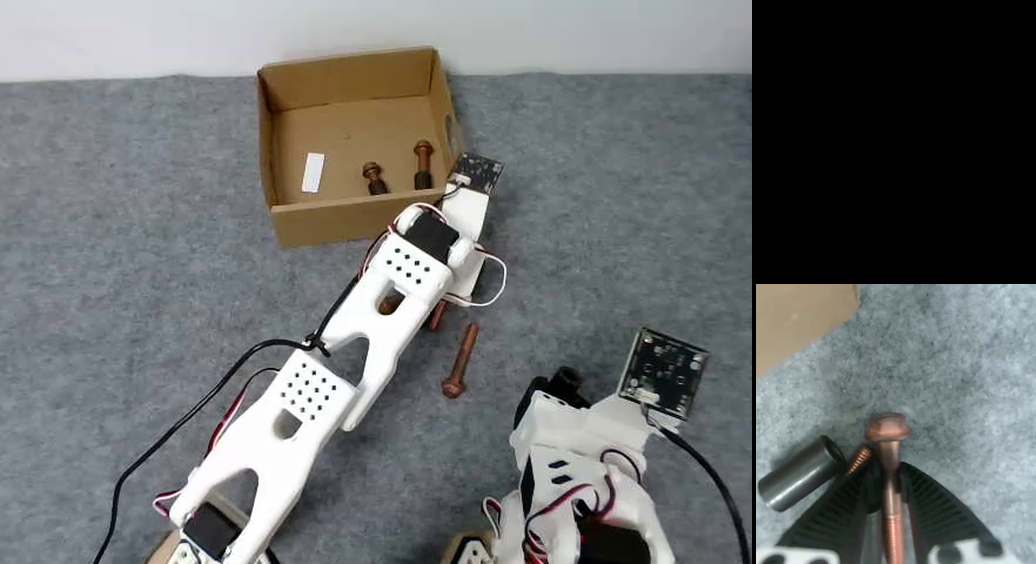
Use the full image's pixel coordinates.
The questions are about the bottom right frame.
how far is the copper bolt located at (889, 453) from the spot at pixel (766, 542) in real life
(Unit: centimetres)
7.7cm
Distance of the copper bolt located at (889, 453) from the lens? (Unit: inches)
4.5in
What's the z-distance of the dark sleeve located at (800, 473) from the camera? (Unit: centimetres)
11.1cm
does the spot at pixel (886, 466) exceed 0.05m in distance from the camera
Yes
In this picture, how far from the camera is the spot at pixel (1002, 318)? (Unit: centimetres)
12.3cm
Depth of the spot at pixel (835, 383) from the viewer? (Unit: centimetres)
12.3cm
